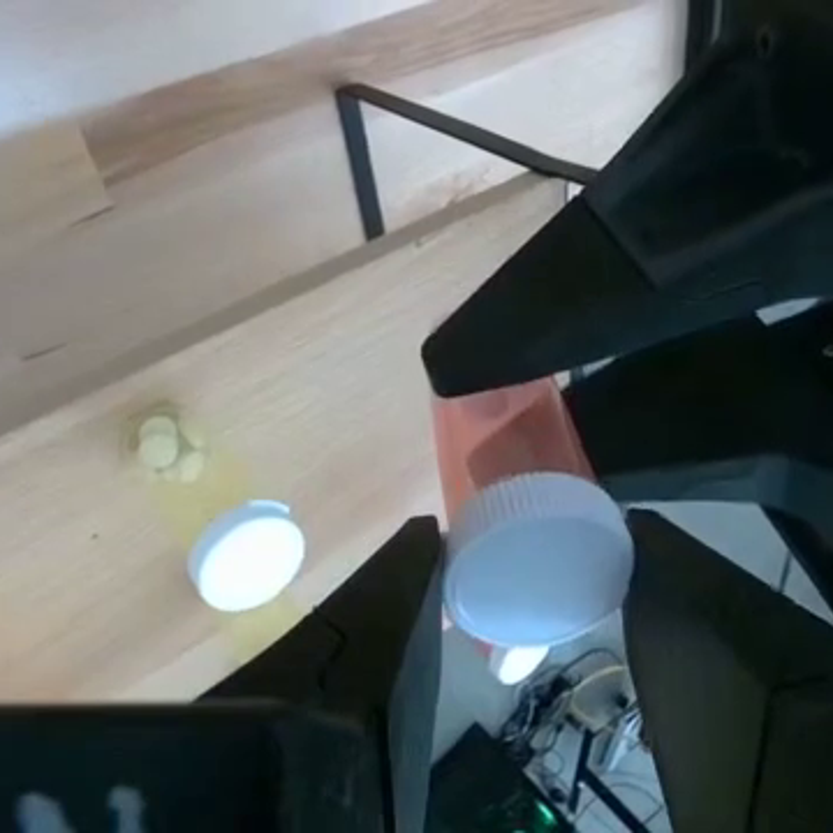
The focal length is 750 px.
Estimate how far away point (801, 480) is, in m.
0.14
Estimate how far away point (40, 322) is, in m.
0.32
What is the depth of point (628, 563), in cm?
9.5
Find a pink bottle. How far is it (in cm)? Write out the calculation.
Position in the image: (537, 575)
Endpoints: (449, 527), (620, 516)
Span in the image = √((620 - 449)² + (527 - 516)²) = 171 px
Real span ≈ 2.2 cm
Depth = focal length · real span / span in the image = 750 · 2.2 / 171 = 9.6 cm
